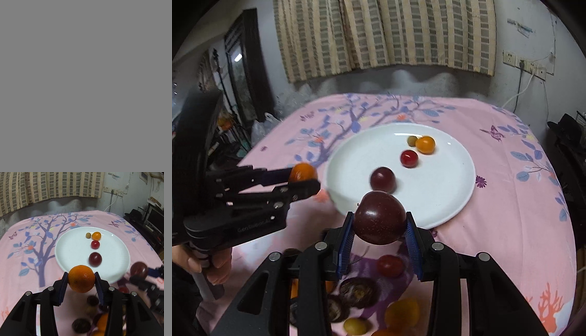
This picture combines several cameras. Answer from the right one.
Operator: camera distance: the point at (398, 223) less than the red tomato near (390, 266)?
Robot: Yes
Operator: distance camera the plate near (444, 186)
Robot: 24.8 cm
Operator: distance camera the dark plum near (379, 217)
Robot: 10.1 cm
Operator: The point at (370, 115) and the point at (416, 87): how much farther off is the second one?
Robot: 41.8 cm
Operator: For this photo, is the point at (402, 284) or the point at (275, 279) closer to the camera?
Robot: The point at (275, 279)
